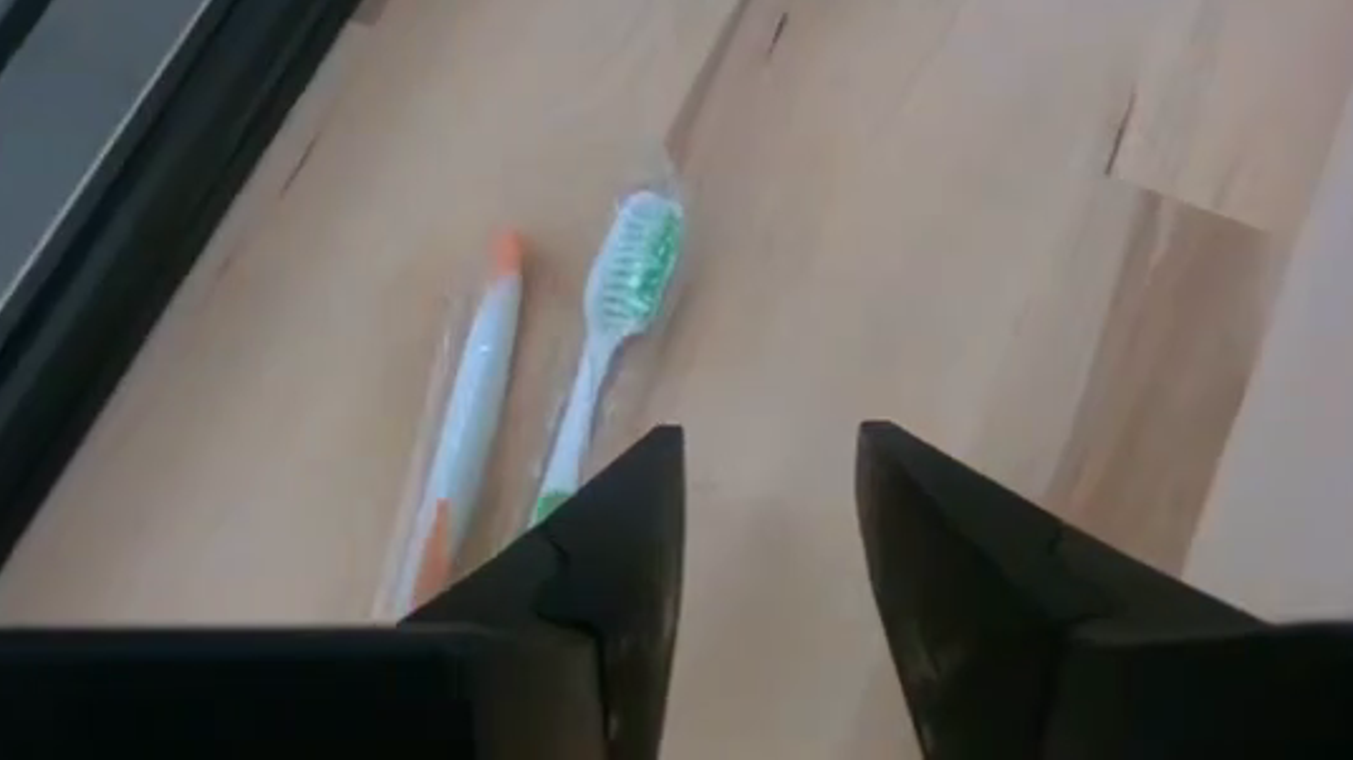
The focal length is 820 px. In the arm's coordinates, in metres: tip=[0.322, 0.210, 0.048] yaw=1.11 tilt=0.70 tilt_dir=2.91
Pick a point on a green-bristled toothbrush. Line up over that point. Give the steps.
Green-bristled toothbrush: pixel (604, 347)
Where the gripper would land: (810, 500)
Gap right in the image ≈ -0.042 m
Gap up in the image ≈ 0.033 m
Image right, in the arm's axes = (cos(yaw), sin(yaw)) = (cos(1.11), sin(1.11)) = (0.445, 0.896)
Image up, in the arm's axes = (-sin(yaw), cos(yaw)) = (-0.896, 0.445)
Move = gap right · image right + gap up · image up = -0.042 · (0.445, 0.896) + 0.033 · (-0.896, 0.445) = (-0.048, -0.023) m
Goal = tip + move = (0.322, 0.210) + (-0.048, -0.023) = (0.274, 0.187) m
Length of the move = √((-0.048)² + (-0.023)²) = 0.053 m
Lined up already (within 0.02 m)? 0.053 ≥ 0.02, so no
